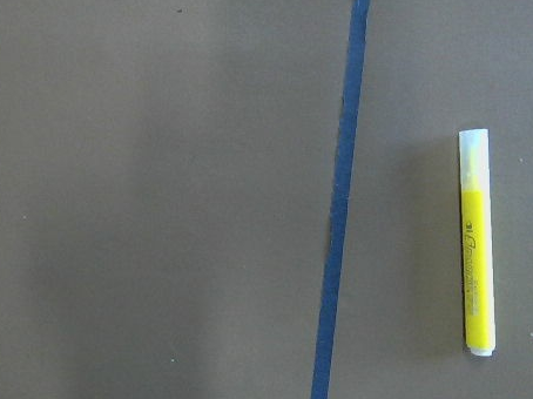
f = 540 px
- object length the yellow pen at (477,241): 13.3 centimeters.
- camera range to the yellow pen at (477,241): 31.6 centimeters.
